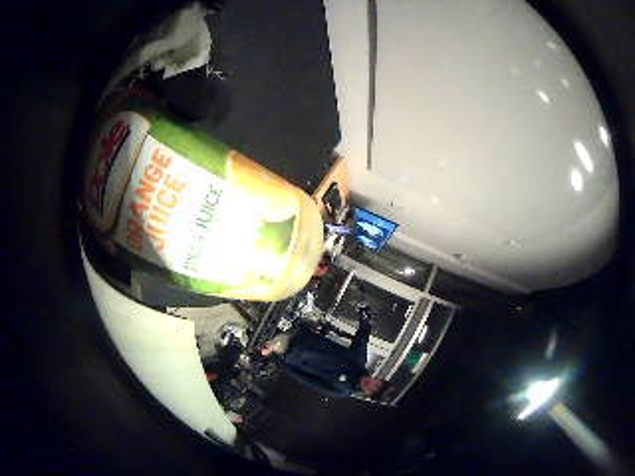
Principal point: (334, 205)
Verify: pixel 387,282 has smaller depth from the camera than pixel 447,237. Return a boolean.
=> False
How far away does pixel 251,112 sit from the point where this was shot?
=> 0.28 metres
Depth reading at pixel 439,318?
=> 1.77 metres
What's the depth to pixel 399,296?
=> 2.03 metres
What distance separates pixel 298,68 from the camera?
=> 0.33 metres
